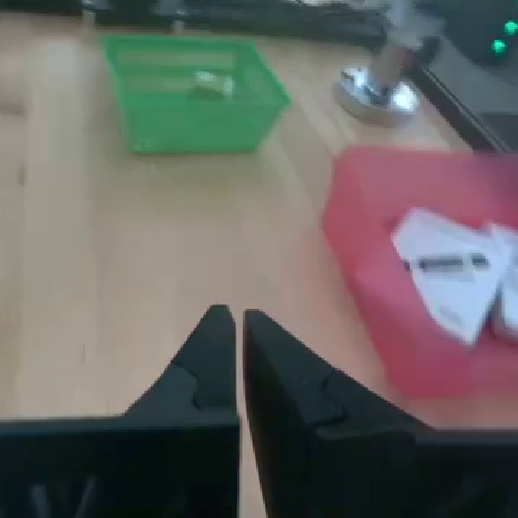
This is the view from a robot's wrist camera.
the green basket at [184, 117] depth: 38.4 cm
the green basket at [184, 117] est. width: 15.4 cm
